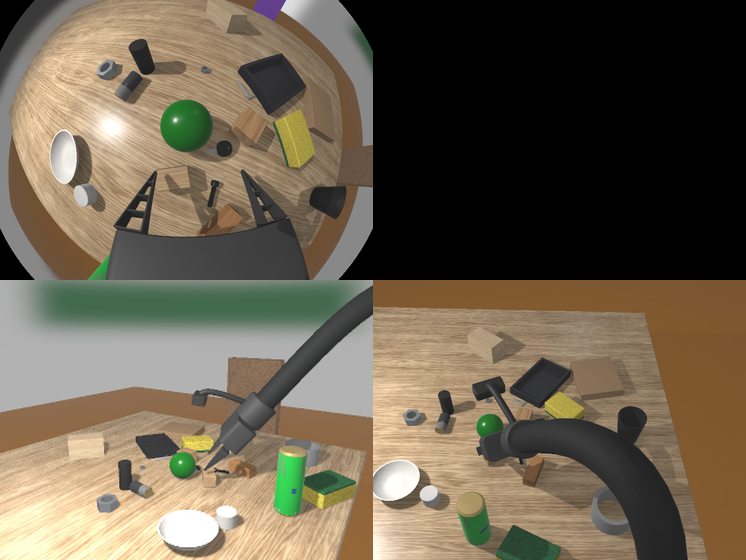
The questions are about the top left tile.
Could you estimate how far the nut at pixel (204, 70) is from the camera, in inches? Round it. 8 inches
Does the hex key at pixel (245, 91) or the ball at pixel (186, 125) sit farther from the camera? The hex key
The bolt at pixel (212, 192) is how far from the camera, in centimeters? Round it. 17 centimeters
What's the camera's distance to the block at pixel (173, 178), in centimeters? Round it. 16 centimeters
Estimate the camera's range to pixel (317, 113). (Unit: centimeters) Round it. 18 centimeters
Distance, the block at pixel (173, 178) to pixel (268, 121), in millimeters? 188 millimeters
